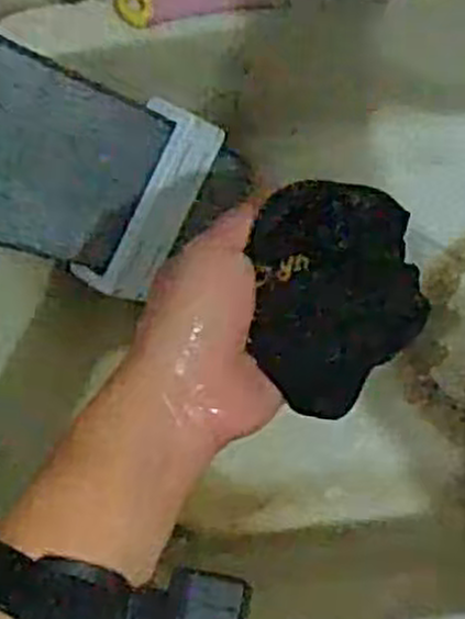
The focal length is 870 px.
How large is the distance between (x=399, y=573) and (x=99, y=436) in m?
0.342

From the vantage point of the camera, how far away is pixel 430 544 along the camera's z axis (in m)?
0.628

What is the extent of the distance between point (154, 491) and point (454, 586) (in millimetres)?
337

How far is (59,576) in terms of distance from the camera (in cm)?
34.3

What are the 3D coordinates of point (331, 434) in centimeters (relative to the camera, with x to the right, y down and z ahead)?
(7.5, 9.4, 65.5)

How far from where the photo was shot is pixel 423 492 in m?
0.637

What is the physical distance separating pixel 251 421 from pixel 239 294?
0.192 feet

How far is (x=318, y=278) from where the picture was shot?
1.363 feet

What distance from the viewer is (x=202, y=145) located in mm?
600

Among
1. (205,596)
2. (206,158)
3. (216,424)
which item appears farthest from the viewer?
(206,158)

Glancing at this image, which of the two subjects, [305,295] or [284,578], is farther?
[284,578]

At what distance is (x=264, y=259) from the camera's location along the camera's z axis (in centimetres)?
40.7

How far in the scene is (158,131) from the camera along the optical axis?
577mm

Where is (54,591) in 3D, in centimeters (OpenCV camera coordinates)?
(-6.6, 10.6, 34.0)

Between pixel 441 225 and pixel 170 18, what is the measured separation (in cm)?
25.8

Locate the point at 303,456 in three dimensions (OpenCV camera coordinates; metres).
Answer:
(0.054, 0.110, 0.654)

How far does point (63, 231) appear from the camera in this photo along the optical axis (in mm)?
564

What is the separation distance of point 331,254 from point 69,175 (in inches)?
7.93

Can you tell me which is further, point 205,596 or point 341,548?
point 341,548

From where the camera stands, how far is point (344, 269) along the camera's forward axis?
1.378ft

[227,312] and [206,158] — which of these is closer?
[227,312]

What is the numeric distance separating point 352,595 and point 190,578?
0.308m

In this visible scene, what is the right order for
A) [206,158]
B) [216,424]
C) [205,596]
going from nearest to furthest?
[205,596] → [216,424] → [206,158]
